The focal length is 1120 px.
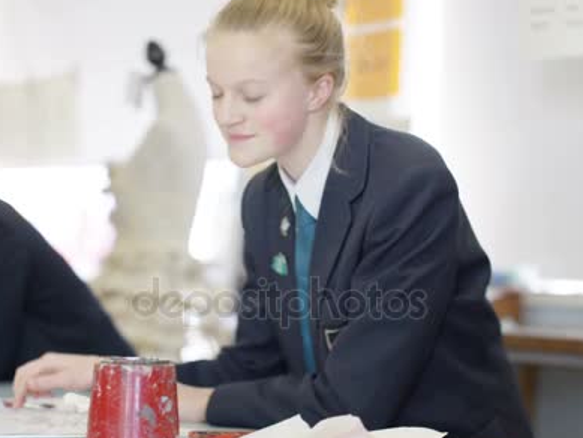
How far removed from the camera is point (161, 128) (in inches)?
152

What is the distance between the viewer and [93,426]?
1.05 meters

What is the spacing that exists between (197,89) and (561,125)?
1.26m

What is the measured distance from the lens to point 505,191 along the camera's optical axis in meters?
3.28

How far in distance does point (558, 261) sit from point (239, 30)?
193cm

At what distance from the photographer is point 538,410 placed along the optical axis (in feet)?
11.2

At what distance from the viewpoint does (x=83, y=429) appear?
1.25m

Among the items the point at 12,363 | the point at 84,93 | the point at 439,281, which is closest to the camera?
the point at 439,281

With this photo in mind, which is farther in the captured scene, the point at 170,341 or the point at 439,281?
the point at 170,341

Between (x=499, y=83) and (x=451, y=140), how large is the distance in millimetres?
218

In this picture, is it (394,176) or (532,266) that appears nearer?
(394,176)

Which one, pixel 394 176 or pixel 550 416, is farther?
pixel 550 416

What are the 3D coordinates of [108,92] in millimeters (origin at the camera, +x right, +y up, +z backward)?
(-670, 464, -4110)

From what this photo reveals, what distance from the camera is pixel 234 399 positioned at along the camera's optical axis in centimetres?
138

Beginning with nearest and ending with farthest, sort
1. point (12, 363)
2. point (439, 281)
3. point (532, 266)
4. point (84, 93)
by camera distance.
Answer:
1. point (439, 281)
2. point (12, 363)
3. point (532, 266)
4. point (84, 93)

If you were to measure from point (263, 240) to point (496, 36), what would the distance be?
1.89m

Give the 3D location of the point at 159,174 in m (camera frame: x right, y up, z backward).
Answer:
(-0.45, 0.15, -3.86)

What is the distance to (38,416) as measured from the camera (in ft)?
4.49

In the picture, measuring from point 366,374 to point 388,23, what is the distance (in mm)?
2202

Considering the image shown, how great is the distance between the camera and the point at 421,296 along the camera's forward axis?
1347mm

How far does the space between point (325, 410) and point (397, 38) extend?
2197 mm

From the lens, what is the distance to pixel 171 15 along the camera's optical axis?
13.0ft

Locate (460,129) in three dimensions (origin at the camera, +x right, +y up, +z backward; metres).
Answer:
(0.50, 0.27, -3.35)
